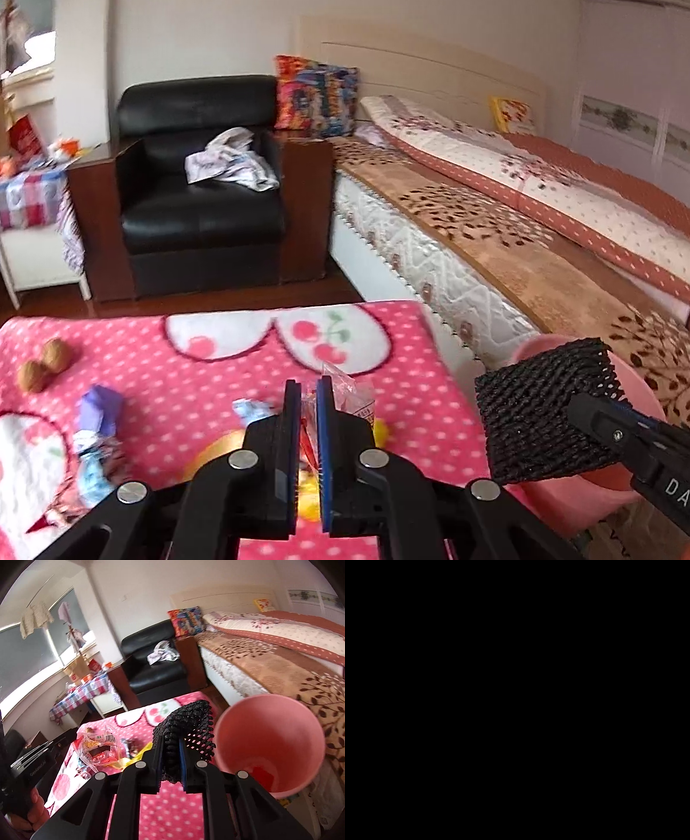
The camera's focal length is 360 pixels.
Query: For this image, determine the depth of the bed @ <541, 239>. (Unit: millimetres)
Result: 688
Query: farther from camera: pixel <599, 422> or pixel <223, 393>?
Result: pixel <223, 393>
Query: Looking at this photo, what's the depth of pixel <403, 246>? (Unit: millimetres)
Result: 898
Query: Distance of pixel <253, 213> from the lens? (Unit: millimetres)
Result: 1151
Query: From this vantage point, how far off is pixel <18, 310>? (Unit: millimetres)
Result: 1004
